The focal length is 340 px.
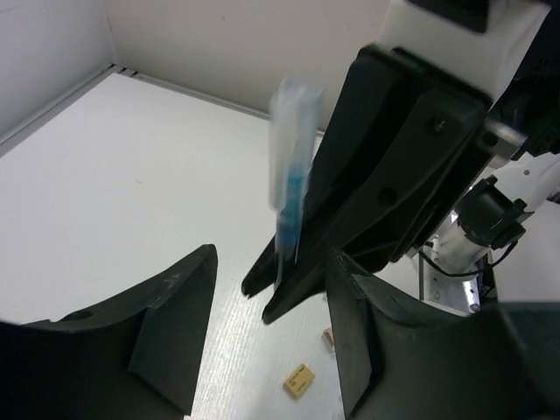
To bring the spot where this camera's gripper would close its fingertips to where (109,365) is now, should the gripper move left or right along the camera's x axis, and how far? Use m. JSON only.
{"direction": "left", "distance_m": 0.024}

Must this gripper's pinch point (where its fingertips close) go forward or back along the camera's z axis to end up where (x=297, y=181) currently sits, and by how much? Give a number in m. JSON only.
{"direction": "back", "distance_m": 0.039}

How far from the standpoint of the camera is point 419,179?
0.431ft

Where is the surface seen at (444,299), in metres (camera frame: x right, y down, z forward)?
(0.243, 0.128, 0.509)

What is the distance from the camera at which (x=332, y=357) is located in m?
0.434

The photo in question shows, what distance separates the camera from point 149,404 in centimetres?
7.9

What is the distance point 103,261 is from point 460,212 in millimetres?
500

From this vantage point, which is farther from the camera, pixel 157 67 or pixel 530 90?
pixel 157 67

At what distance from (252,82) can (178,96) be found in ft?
0.571

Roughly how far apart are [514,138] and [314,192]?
80 millimetres

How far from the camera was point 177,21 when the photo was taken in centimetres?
73.8

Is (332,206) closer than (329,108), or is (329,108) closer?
(332,206)

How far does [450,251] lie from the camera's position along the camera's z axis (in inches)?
20.63

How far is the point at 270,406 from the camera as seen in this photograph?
38.4 centimetres

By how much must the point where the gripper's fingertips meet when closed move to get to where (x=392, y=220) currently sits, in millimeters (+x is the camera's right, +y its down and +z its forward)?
(59, -13, 16)

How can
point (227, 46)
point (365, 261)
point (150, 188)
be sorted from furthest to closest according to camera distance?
point (227, 46)
point (150, 188)
point (365, 261)

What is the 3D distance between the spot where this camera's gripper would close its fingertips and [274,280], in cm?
2.1

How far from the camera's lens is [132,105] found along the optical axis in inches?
27.28

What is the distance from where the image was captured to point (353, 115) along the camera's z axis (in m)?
0.145

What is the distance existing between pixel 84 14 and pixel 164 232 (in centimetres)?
54.7

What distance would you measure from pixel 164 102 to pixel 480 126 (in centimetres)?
70.4

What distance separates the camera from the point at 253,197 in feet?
1.921

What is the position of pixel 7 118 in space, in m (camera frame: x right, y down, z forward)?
(-0.501, -0.175, 0.616)

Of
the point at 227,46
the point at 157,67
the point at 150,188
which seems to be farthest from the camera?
the point at 157,67

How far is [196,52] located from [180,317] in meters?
0.808

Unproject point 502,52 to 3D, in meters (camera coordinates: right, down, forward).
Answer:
(0.080, -0.058, 0.122)

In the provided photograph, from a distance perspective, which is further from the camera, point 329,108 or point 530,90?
point 329,108
